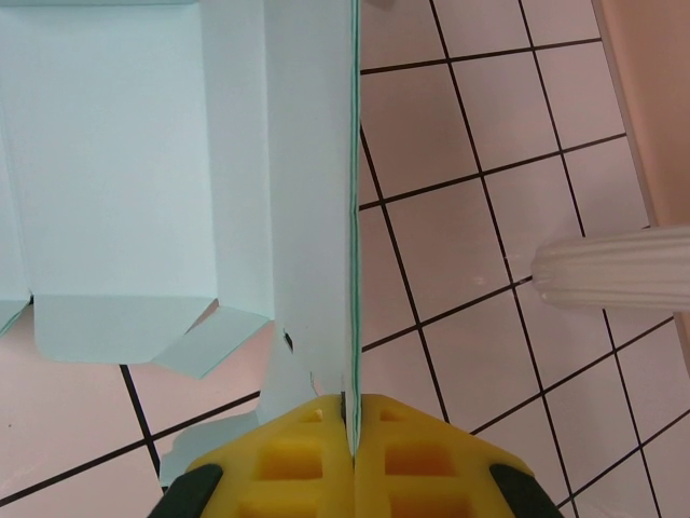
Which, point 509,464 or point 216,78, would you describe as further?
point 216,78

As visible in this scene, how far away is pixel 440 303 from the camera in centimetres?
33.9

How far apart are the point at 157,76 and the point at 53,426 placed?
199 mm

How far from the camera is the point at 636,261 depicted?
288 mm

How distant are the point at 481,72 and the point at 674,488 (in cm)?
45.4

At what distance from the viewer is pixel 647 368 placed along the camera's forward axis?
1.399 ft

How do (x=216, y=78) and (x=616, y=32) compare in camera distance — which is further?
(x=616, y=32)

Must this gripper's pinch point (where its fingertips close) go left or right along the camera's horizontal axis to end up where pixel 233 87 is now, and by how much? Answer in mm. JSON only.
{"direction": "left", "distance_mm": 52}

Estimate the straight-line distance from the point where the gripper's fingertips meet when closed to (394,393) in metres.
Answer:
0.24

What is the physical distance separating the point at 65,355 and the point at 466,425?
0.934 feet

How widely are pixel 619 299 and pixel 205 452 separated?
30.3 cm

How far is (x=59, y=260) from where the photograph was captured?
0.22 m

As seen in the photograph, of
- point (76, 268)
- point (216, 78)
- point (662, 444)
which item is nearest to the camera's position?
point (216, 78)

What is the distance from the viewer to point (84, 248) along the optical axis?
22.1cm

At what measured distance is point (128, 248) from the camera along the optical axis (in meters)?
0.22

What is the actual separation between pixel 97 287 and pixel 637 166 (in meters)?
0.50

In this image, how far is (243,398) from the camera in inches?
10.93

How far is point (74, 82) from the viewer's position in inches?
8.00

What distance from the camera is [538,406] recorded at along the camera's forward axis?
0.37 m

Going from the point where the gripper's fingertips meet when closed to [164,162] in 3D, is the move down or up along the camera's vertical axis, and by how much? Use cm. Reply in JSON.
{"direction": "up", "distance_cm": 8.5}

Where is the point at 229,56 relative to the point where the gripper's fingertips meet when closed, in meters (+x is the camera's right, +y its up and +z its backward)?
(-0.054, 0.127, -0.096)

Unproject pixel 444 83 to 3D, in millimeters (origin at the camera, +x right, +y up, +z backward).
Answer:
(83, 150, -354)

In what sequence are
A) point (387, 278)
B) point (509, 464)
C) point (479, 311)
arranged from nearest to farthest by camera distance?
point (509, 464) < point (387, 278) < point (479, 311)

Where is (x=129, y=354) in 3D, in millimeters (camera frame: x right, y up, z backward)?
(-111, -47, -219)

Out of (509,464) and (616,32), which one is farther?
(616,32)

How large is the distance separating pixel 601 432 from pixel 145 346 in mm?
406

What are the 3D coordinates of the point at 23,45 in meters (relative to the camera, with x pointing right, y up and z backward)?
(-0.154, 0.104, -0.202)
